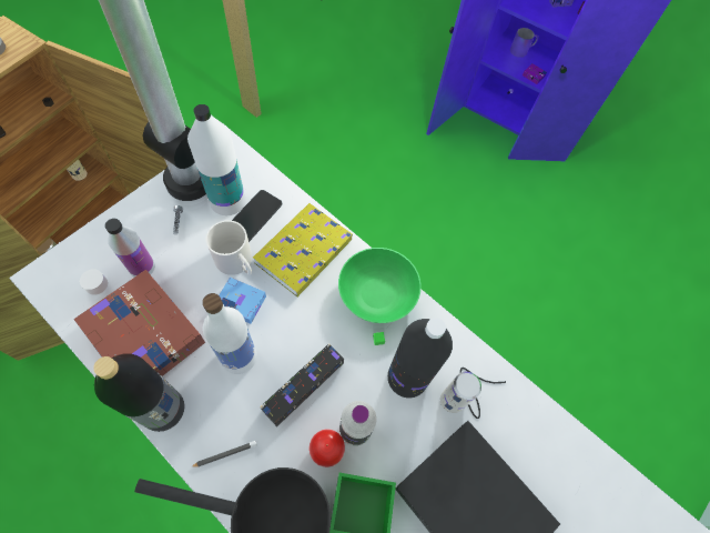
Which is closer: the surface at (649, 360), the book near (303, 249)?
Looks like the book near (303, 249).
Verify: the cylinder near (93, 281) has smaller depth from the camera than the bottle near (357, 422).
No
How far is the surface at (609, 484) from where the picture was taken? Answer in millimeters.
Roughly 1023 mm.
Can you estimate how far the surface at (272, 261) is from the surface at (543, 385)? Answer in millimeters.
Close to 1365 mm.
